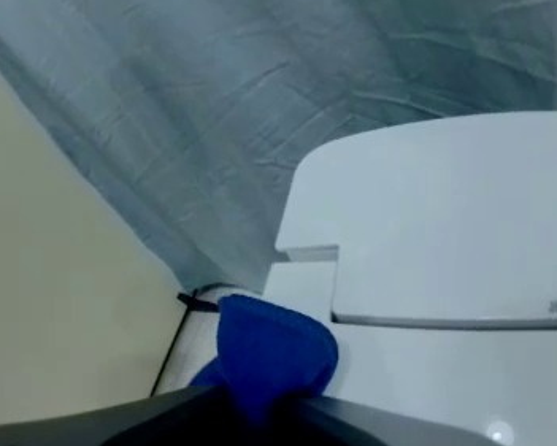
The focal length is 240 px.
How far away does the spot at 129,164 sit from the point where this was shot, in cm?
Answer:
Around 52.8 cm.
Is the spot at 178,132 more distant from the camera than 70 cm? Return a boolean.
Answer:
false
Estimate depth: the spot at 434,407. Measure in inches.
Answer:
About 3.1 in from the camera.
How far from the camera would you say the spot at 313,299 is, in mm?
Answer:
Looks like 140 mm.
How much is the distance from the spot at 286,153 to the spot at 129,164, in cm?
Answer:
Approximately 39.7 cm.
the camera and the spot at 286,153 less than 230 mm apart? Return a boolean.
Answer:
false
